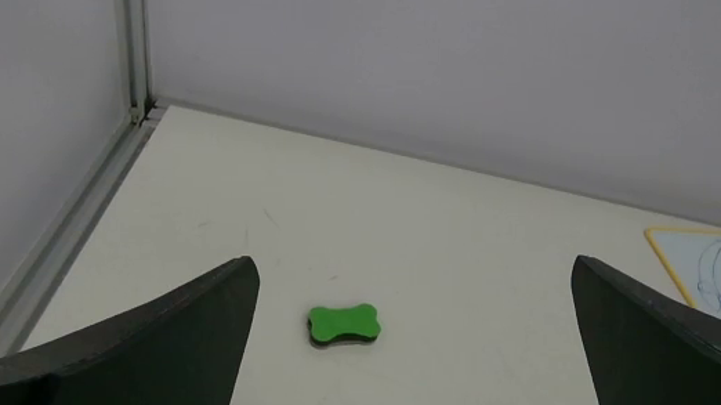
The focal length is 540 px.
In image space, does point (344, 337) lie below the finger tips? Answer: yes
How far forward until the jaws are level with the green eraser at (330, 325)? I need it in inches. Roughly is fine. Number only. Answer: 7
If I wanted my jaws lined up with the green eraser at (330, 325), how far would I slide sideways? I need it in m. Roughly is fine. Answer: 0.09 to the left
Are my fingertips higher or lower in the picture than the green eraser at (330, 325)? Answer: higher
